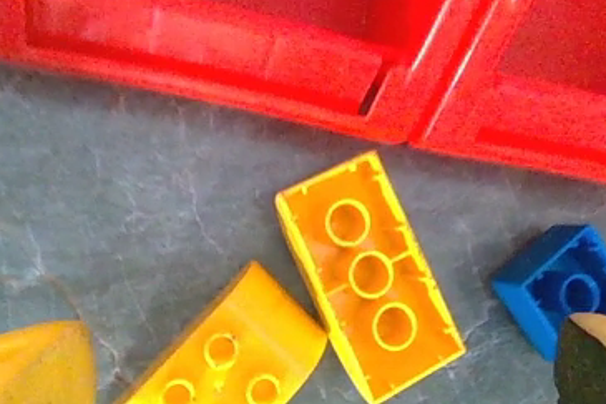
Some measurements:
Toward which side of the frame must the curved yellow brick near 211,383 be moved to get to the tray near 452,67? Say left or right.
right
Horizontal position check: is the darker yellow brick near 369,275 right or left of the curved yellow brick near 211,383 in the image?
right
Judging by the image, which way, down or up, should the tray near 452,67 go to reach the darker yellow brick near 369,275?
down
